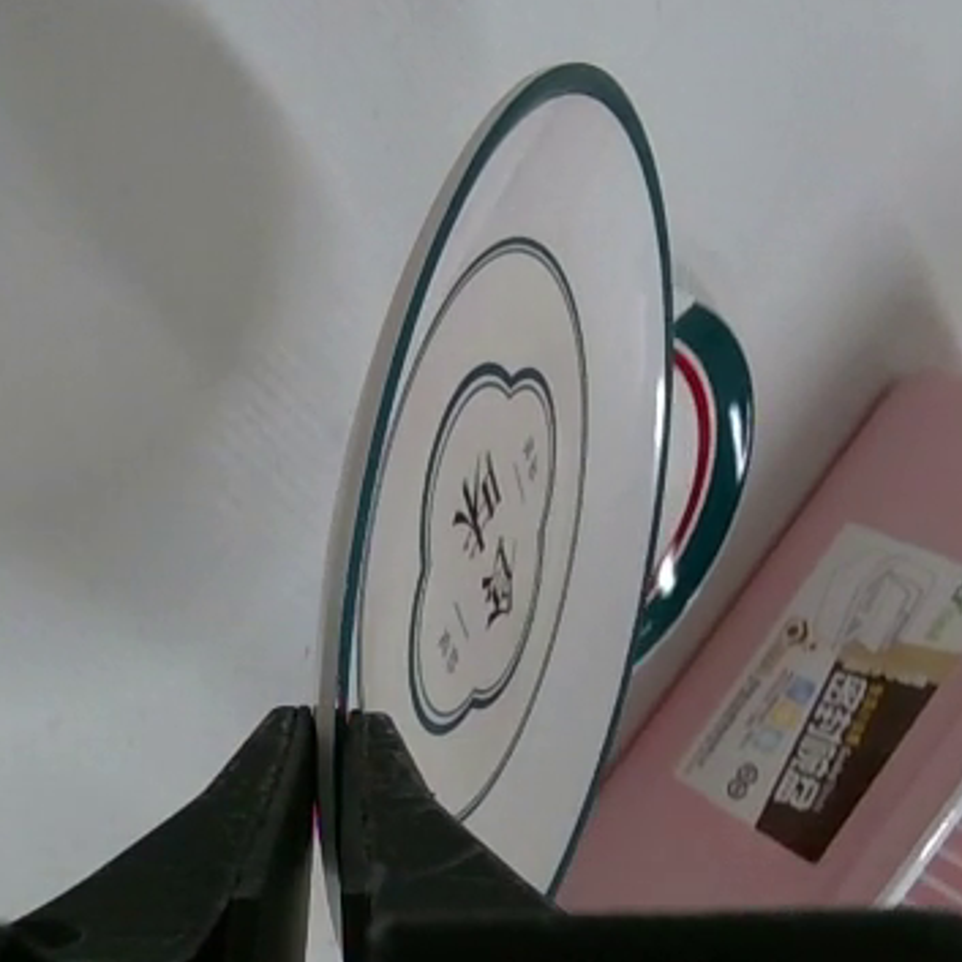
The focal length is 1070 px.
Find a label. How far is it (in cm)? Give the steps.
Location: (878, 628)
Edge pixels: (744, 821), (930, 552)
Apparent span = √((930 - 744)² + (821 - 552)²) = 327 px
Real span ≈ 14.9 cm
Depth = focal length · real span / apparent span = 1070 · 14.9 / 327 = 48.8 cm
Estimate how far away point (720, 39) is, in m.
0.369
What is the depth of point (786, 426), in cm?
50.2
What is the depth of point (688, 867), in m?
0.482
